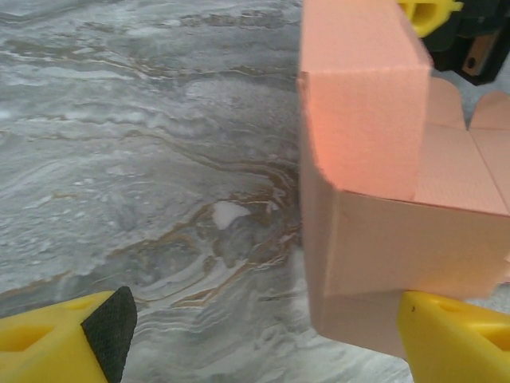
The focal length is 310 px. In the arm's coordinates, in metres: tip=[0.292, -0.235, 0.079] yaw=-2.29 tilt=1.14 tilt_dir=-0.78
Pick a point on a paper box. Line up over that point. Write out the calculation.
Paper box: pixel (406, 189)
Going straight down, the gripper lands at: (245, 357)
Gap right in the picture ≈ 0.048 m
Gap up in the picture ≈ 0.037 m
Picture right, in the arm's axes = (cos(yaw), sin(yaw)) = (cos(-2.29), sin(-2.29)) = (-0.659, -0.752)
Picture up, in the arm's axes = (-sin(yaw), cos(yaw)) = (0.752, -0.659)
Move = gap right * picture right + gap up * picture up = 0.048 * (-0.659, -0.752) + 0.037 * (0.752, -0.659) = (-0.004, -0.060) m
Goal = tip + move = (0.292, -0.235) + (-0.004, -0.060) = (0.288, -0.295) m
Length of the move = sqrt((-0.004)^2 + (-0.060)^2) = 0.060 m
Lined up already (within 0.02 m)? 0.060 >= 0.02, so no
